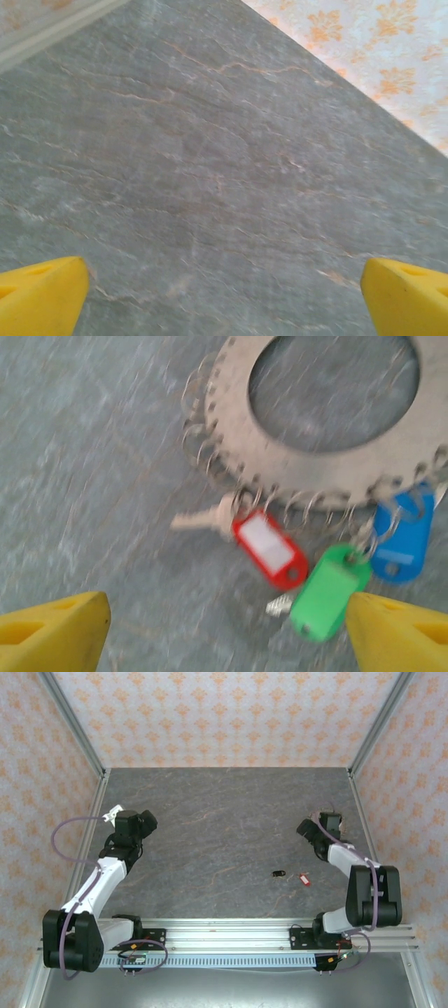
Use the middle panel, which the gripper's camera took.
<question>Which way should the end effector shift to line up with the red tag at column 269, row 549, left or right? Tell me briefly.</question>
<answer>The red tag at column 269, row 549? right.</answer>
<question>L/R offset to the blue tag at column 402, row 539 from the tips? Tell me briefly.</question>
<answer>Roughly 7.9 centimetres to the right for the blue tag at column 402, row 539.</answer>
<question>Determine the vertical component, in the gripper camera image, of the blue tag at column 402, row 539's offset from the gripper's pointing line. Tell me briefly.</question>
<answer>A correction of 0.4 centimetres up.</answer>
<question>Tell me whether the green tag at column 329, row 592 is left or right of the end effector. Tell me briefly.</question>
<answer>I'm going with right.</answer>
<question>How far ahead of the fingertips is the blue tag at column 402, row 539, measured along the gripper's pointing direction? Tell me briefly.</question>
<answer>3.4 centimetres more.</answer>
